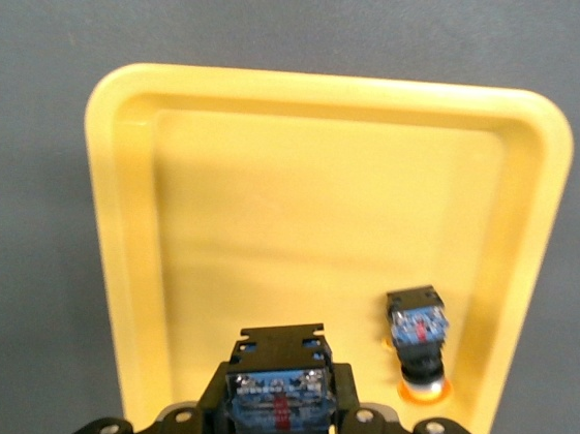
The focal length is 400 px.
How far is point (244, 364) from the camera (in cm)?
13.4
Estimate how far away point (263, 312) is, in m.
0.289
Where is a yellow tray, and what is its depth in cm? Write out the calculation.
Location: (266, 198)
Opposite edges: (102, 245), (541, 258)
Span in pixels = sqrt((541 - 102)^2 + (258 - 245)^2) = 439 px
Physical span: about 26.4 cm
Depth = focal length * physical span / span in pixels = 400 * 26.4 / 439 = 24.1 cm
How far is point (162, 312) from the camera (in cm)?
28.7
